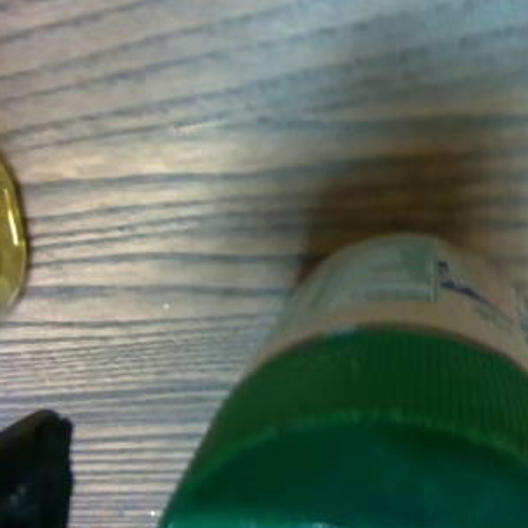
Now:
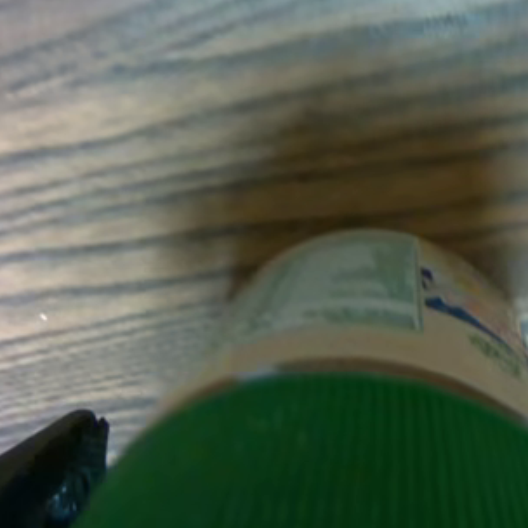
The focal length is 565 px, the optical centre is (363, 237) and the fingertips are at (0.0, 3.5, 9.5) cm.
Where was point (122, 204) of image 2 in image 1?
[247, 225]
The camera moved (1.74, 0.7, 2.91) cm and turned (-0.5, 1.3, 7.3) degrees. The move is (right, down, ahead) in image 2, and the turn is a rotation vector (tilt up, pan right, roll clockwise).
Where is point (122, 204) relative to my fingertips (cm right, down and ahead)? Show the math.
In image 1: (247, 225)
Lens distortion: small
Corrected for the turn = (247, 225) rotated by (0.5, -1.3, -7.3) degrees = (233, 236)
Disparity in x = 233 - 122 = 111 px
Pixels from centre = 233 - 363 = -130 px
Depth = (focal length * move right - pixels from centre * move ahead) / disparity = (565 * 1.74 - (-130) * 2.91) / 111 = (983.1 - (-378.3)) / 111 = 1361.4 / 111 = 12.3 cm
Right of the camera = (x - centre x) * depth / focal length = (122 - 363) * 12.3 / 565 = -5.2 cm
Down from the camera = (y - centre y) * depth / focal length = (204 - 237) * 12.3 / 565 = -0.7 cm
Offset = (right, down, depth) - fingertips = (-5.2, -0.7, 12.3) - (0.0, 3.5, 9.5) = (-5.2, -4.2, 2.8) cm
Between the fingers? no
